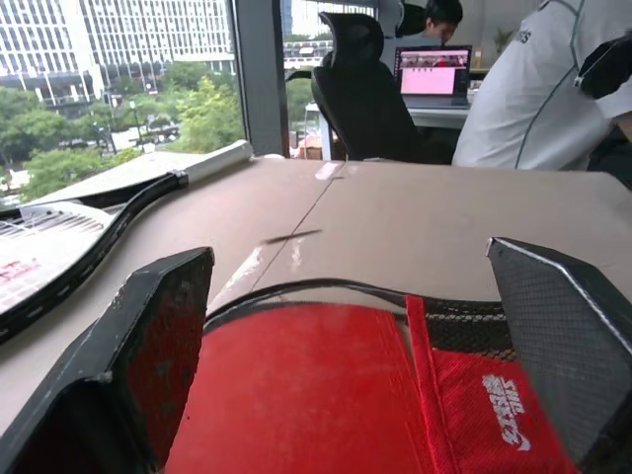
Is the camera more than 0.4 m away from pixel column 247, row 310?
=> no
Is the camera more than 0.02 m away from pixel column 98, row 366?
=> yes
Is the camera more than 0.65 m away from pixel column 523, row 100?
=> yes
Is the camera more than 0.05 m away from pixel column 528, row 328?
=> yes
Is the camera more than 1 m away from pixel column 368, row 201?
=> no
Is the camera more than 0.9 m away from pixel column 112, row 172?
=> no
